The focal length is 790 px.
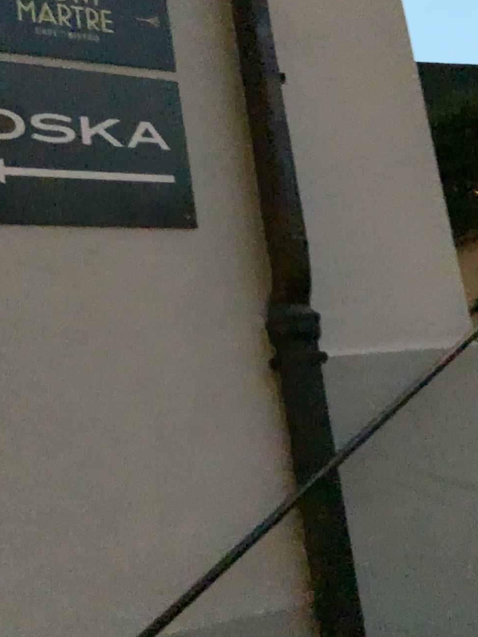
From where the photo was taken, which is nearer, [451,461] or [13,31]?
[13,31]

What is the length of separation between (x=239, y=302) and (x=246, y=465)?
39 centimetres

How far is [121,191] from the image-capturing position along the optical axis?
1.88 m

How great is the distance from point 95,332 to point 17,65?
656mm

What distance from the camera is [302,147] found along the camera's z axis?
7.05ft

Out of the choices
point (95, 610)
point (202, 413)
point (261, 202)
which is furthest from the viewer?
point (261, 202)

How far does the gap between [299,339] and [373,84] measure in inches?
34.3

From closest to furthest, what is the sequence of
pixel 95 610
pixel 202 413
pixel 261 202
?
pixel 95 610
pixel 202 413
pixel 261 202

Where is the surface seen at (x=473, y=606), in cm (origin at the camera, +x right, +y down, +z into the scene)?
(58, 71, 197)

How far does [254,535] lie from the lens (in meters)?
1.82

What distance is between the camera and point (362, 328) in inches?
82.0

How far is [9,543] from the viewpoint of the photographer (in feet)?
5.22

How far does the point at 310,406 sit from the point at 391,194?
73 cm

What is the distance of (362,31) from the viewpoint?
92.7 inches

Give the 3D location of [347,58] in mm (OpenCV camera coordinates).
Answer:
(318, -765, 2300)

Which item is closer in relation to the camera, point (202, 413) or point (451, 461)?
point (202, 413)

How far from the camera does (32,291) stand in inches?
68.2

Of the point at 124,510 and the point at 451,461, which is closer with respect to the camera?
the point at 124,510

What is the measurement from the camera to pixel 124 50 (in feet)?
6.48

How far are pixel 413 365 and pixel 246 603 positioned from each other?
0.74 metres

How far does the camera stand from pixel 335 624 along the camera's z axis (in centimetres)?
178

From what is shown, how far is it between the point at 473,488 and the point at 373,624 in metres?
0.46

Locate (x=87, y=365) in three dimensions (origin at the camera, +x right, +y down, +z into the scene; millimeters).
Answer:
(-331, 103, 1745)
